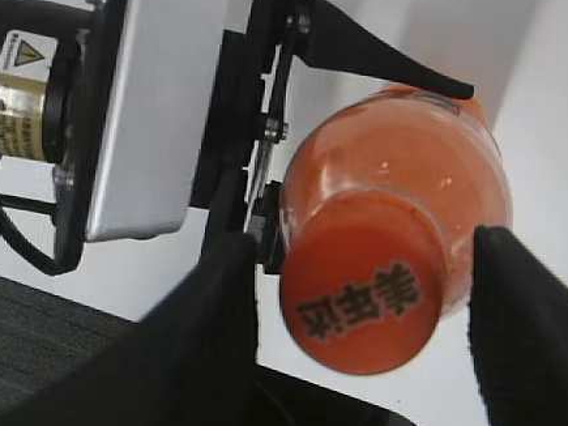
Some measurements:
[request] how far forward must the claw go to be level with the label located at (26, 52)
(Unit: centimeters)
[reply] 10.7 centimeters forward.
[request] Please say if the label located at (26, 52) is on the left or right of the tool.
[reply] From what I can see, left.
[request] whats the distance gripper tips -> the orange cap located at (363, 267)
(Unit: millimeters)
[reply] My estimate: 11 millimeters.
